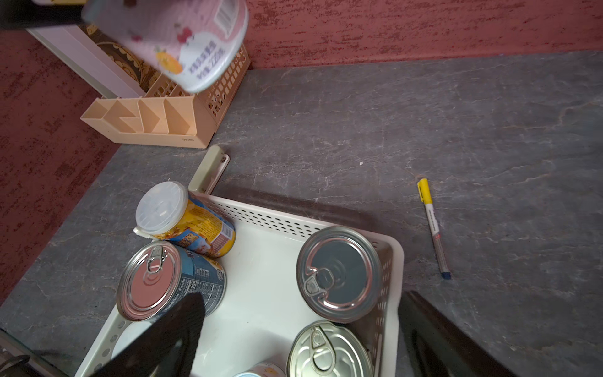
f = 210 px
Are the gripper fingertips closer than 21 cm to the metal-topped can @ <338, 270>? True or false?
True.
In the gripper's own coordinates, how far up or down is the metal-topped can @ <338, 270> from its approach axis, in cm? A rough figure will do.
down by 8
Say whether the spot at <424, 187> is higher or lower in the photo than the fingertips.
Higher.
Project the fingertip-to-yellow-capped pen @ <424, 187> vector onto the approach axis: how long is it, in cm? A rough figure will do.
24
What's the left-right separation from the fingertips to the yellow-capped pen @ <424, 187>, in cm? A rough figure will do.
right by 20
